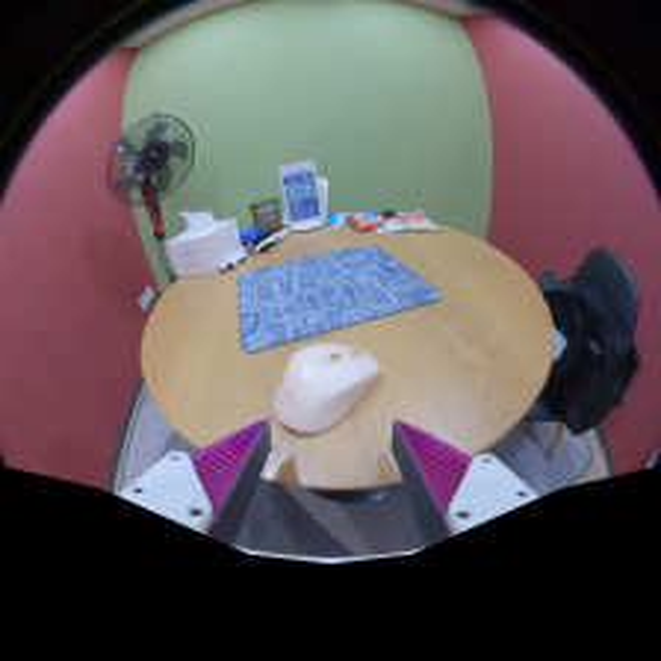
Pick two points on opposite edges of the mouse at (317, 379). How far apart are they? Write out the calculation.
Actual size ≈ 7.0 cm
Edges: (293, 355), (347, 409)
Size in pixels = √((347 - 293)² + (409 - 355)²) = 76 px
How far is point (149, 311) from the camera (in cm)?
139.0
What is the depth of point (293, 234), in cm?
68.3
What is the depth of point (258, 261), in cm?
55.1
